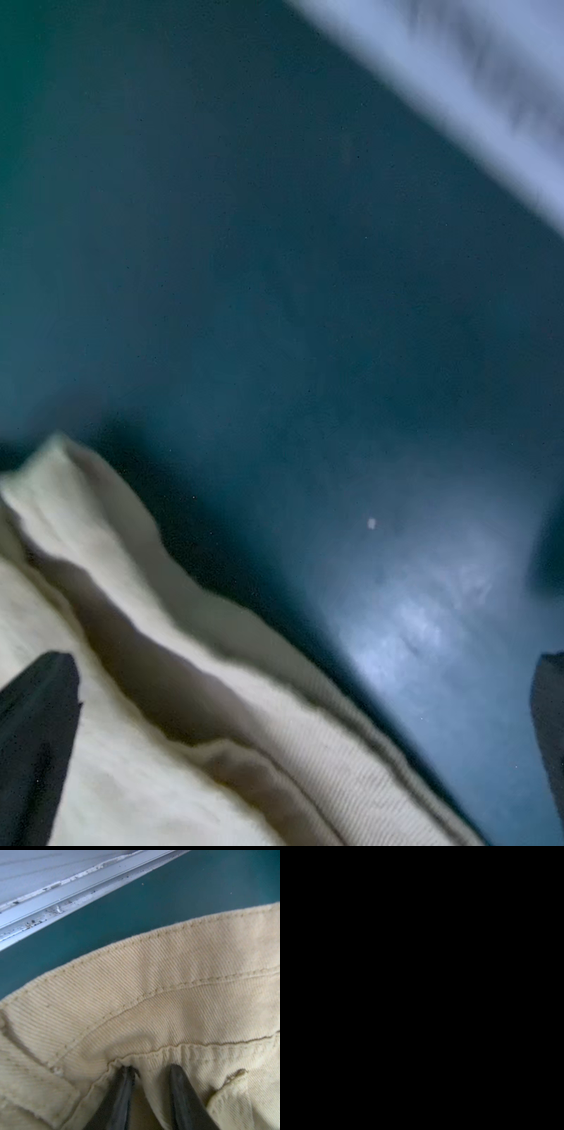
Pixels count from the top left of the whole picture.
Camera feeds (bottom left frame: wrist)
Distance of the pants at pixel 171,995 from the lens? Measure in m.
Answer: It's roughly 0.085m from the lens.
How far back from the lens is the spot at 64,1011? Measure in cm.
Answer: It's 7.9cm away.
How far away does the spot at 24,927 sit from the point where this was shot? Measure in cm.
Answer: The camera is 8.8cm from the spot at 24,927.
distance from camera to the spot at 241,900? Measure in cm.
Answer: 11.4cm or so.
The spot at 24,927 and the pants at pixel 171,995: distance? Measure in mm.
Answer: It's about 86mm.
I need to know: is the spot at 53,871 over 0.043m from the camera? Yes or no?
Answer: yes
